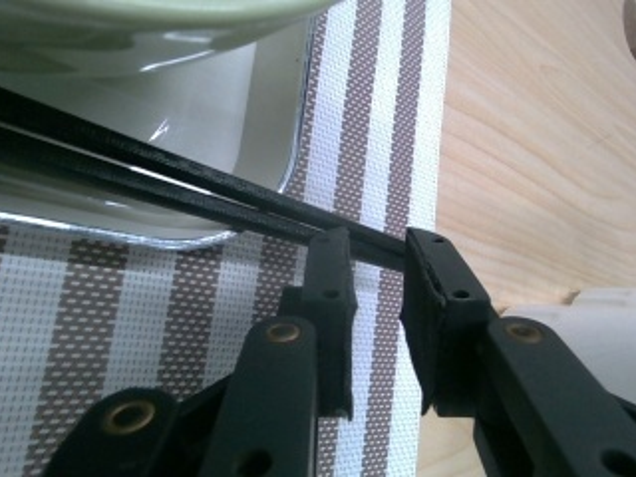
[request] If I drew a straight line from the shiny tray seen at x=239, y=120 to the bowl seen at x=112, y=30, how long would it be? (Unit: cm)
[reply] Roughly 7.5 centimeters
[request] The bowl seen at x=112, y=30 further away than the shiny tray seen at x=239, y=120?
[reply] Nope
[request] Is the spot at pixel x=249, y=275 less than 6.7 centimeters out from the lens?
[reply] Nope
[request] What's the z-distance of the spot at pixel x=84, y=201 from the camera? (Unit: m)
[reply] Roughly 0.092 meters
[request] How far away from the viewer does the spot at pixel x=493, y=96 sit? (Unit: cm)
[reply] Roughly 19.5 centimeters
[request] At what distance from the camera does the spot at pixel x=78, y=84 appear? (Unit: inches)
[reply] Roughly 3.7 inches
